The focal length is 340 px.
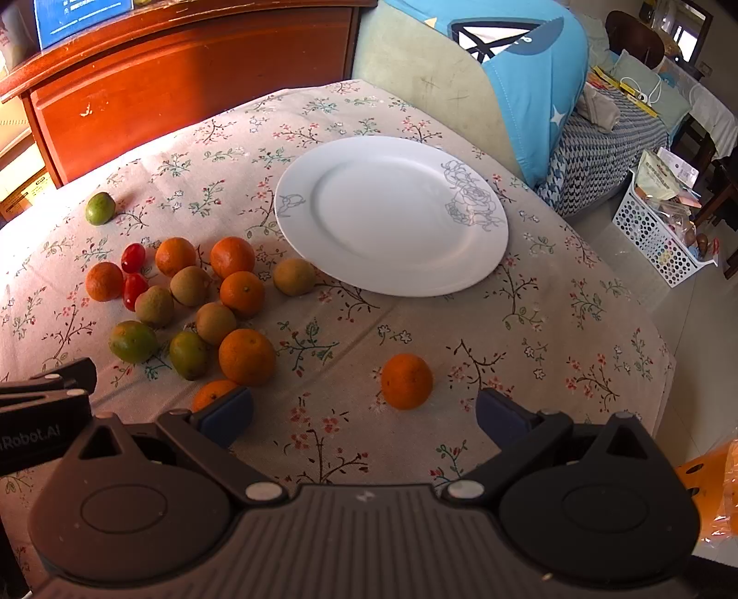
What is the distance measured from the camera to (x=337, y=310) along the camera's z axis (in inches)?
9.32

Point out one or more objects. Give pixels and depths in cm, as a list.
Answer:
- lone orange [407, 381]: 18.5 cm
- white plate [392, 214]: 28.8 cm

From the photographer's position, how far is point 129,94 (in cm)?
26.7

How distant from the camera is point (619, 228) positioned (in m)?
0.94

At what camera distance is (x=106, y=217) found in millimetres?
246

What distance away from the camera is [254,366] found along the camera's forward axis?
18.2 centimetres

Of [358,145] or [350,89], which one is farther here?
[350,89]

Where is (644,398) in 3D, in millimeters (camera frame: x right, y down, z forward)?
(252, 80, 224)

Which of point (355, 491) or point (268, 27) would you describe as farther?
point (268, 27)

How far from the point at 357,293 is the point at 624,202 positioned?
1.14m

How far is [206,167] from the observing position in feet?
1.01

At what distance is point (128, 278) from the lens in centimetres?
20.6

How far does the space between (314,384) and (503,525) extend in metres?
0.17

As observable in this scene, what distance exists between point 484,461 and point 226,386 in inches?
6.31

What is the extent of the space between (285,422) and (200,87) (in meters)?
0.40

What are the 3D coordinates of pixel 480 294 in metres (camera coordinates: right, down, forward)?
(0.092, -0.012, 0.260)

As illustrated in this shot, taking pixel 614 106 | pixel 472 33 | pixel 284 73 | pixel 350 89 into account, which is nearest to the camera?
pixel 472 33

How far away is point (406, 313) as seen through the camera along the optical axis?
242 millimetres
